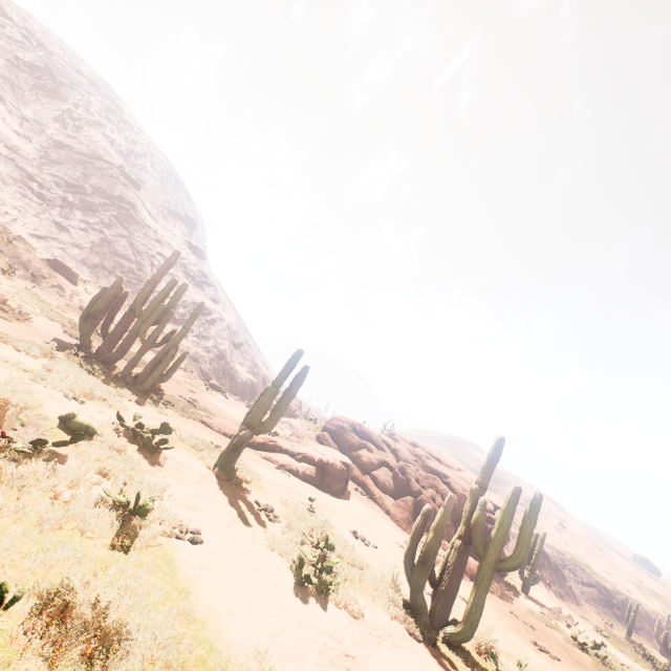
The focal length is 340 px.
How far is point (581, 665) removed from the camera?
9844 mm

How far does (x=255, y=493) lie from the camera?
26.7 feet

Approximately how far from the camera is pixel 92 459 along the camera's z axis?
495cm

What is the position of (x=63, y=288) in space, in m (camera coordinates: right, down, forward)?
(-19.01, -3.26, 23.44)

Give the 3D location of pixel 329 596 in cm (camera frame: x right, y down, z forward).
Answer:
(-9, 392, 505)

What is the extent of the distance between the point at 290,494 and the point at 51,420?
21.7 feet

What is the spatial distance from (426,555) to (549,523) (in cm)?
7169

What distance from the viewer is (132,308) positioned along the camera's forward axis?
46.3 feet

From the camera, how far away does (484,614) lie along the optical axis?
30.2ft

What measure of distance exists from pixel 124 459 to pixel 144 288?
11.2 metres

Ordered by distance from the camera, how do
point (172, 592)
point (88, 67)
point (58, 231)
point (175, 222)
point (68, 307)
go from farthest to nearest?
1. point (88, 67)
2. point (175, 222)
3. point (58, 231)
4. point (68, 307)
5. point (172, 592)

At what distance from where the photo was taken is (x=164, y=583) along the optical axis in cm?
337

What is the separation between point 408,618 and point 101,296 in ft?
48.2

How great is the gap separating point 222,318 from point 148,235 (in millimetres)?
15624

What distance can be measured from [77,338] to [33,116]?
60.1 meters

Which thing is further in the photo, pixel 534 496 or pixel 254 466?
pixel 254 466

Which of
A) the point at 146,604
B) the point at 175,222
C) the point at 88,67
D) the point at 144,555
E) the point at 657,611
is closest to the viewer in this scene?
the point at 146,604

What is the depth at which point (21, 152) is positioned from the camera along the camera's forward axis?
134ft

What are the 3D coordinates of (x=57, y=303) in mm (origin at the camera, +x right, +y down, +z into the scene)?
(-17709, -2034, 21344)

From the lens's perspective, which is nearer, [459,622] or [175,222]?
[459,622]

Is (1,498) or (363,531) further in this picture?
(363,531)

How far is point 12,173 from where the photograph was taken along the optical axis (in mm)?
36906

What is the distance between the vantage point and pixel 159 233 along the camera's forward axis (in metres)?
52.5
